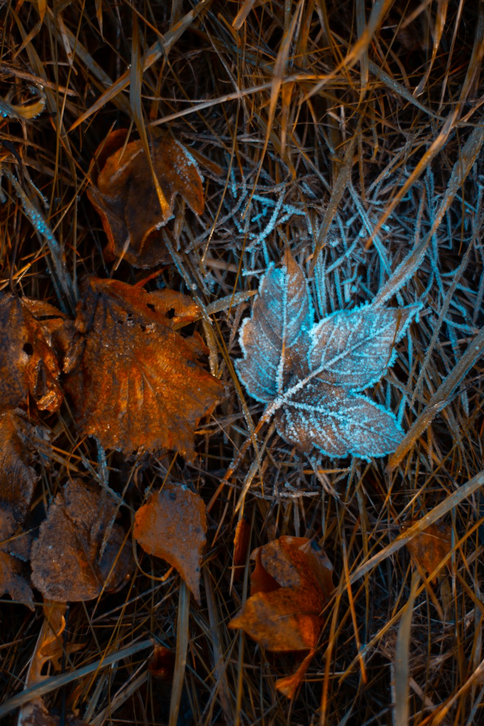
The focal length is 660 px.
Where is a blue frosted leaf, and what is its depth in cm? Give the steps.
Location: (276, 332)
Edges: (262, 400), (289, 254)
Apparent span = √((289 − 262)² + (400 − 254)²) = 148 px
True span ≈ 5.3 cm
Distance from the camera = focal length × true span / apparent span = 660 × 5.3 / 148 = 23.6 cm
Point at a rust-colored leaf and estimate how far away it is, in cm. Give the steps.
Location: (138, 369)
Edges: (109, 280), (162, 447)
Apparent span = √((162 − 109)² + (447 − 280)²) = 175 px
True span ≈ 6.2 cm
Distance from the camera = focal length × true span / apparent span = 660 × 6.2 / 175 = 23.4 cm
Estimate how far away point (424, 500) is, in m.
0.238
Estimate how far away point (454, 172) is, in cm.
23.8
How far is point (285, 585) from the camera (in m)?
0.222
